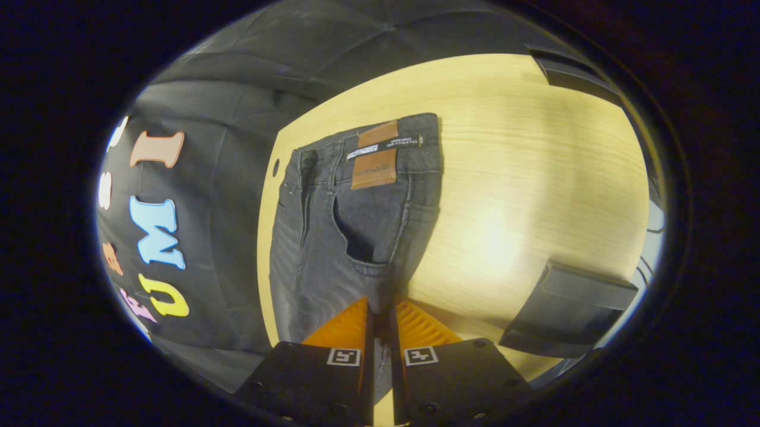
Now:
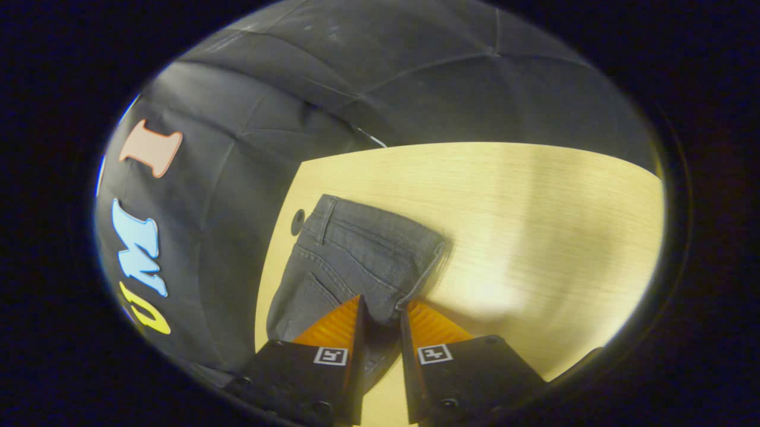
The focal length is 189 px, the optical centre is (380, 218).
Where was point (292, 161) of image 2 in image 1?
[273, 132]
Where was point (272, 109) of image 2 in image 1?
[251, 99]
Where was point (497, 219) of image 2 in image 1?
[340, 127]
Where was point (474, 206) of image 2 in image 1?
[334, 125]
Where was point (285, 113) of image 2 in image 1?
[262, 100]
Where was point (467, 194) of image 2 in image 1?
[333, 121]
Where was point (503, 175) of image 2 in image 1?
[347, 107]
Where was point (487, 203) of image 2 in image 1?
[338, 122]
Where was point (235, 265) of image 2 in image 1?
[239, 221]
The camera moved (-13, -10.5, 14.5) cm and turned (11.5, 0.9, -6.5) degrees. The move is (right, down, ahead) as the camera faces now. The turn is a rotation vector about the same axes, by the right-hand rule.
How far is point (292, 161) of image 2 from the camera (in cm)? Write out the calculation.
In image 1: (273, 132)
Lens distortion: too large to triangulate
Depth ≈ 55.3 cm
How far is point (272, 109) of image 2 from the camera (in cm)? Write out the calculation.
In image 1: (251, 99)
Lens distortion: too large to triangulate
Depth ≈ 43.7 cm
